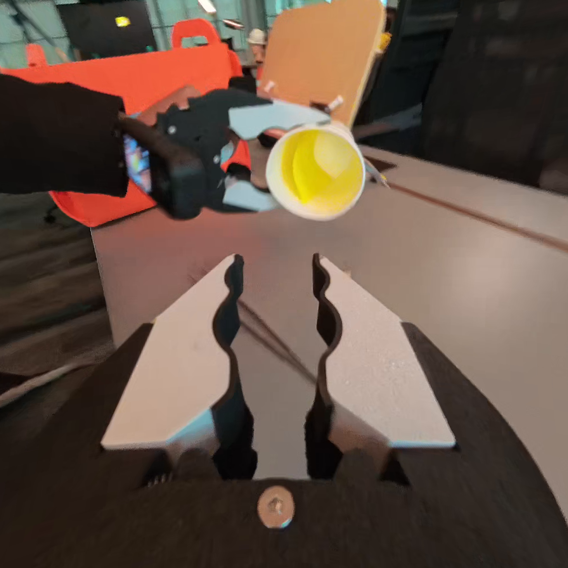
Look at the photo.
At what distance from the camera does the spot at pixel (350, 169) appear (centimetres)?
about 30.6 centimetres
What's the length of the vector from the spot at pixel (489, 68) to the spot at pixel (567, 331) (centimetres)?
about 88.9 centimetres
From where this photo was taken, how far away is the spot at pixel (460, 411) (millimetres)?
about 68 millimetres
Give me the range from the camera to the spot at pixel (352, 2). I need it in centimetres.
about 52.9 centimetres
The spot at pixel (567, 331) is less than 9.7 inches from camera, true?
no
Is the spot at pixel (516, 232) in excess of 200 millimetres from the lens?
yes
